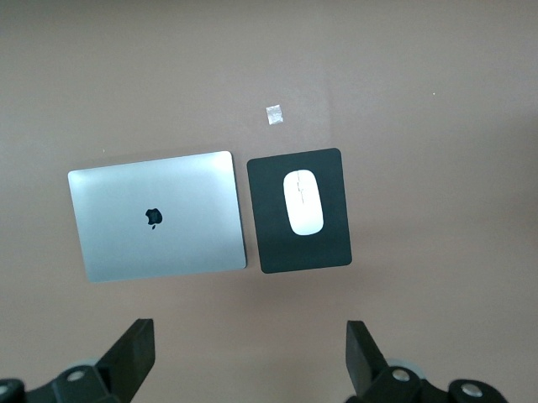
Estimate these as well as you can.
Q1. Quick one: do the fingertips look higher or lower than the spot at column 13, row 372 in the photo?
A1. higher

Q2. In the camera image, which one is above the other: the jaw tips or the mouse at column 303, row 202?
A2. the mouse at column 303, row 202

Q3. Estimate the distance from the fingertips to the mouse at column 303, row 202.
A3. 41.9 centimeters

